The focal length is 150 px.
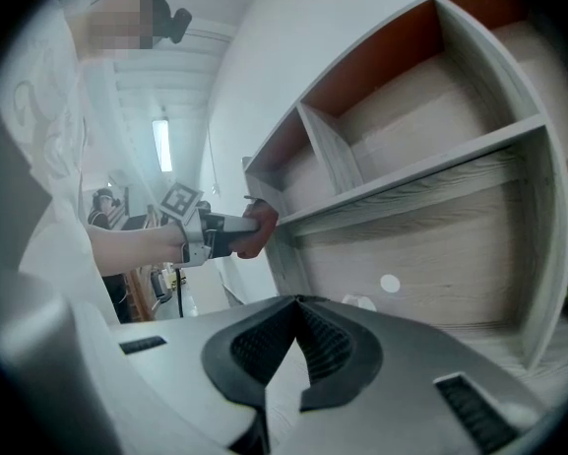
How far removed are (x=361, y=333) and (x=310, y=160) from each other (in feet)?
1.442

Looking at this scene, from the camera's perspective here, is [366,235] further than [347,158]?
Yes

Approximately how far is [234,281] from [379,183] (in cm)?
178.6

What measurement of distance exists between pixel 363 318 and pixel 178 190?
0.308 meters

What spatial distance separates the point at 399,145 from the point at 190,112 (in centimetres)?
244.2

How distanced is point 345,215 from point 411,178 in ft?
0.642

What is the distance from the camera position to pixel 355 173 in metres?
0.290

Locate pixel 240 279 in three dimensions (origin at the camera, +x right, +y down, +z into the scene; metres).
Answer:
(-0.434, 0.514, 1.418)

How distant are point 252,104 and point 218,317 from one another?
895 millimetres

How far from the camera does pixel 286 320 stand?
0.095 m

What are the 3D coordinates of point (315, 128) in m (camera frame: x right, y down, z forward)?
(0.058, -0.188, 0.243)

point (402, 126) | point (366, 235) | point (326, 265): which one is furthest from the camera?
point (326, 265)

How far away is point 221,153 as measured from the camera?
1156mm

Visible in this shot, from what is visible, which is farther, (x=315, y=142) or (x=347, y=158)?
(x=347, y=158)

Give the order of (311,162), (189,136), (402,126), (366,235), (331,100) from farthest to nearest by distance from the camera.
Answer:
(189,136) > (311,162) > (366,235) > (331,100) > (402,126)

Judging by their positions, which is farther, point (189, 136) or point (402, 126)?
point (189, 136)

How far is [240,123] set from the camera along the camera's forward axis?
778mm

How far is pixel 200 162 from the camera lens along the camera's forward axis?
2.118 m

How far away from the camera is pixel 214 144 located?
132.0 cm

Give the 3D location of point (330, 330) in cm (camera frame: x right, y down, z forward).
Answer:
(2.5, 5.7, 7.0)

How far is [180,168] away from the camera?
244.5cm

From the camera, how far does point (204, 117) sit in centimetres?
166.9

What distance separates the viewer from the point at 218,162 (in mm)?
1300
